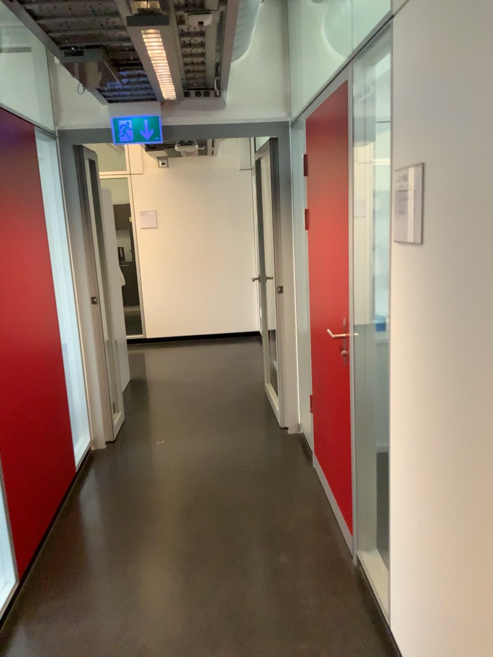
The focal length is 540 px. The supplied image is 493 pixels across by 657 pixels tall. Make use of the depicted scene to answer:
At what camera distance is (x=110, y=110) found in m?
3.50

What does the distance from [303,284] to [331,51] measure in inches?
56.1

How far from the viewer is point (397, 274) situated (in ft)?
5.36

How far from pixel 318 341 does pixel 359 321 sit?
0.58 meters

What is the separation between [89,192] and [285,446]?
2.30 m

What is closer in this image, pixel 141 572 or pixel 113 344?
pixel 141 572

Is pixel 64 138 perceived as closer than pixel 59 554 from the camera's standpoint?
No

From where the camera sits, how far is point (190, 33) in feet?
7.30

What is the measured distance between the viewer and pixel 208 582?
241cm

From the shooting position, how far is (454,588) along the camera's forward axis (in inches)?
53.3

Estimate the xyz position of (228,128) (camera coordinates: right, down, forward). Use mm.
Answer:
(-109, -1251, 3527)

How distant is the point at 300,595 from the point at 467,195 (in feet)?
6.03

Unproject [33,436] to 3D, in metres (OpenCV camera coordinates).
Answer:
(-1.04, 0.56, 2.67)

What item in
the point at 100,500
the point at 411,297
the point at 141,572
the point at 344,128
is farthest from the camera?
the point at 100,500

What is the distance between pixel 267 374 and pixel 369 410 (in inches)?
84.7

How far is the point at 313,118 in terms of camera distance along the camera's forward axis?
7.91 ft

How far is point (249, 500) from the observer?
10.1ft

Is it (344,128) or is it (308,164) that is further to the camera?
(308,164)

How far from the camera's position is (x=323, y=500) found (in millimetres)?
3016

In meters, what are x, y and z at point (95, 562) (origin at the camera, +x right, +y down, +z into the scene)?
(-0.72, 1.15, 2.60)

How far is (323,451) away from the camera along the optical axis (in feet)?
9.82

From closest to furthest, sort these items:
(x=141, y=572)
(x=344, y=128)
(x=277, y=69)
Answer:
(x=344, y=128) < (x=141, y=572) < (x=277, y=69)

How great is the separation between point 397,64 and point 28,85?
8.57ft
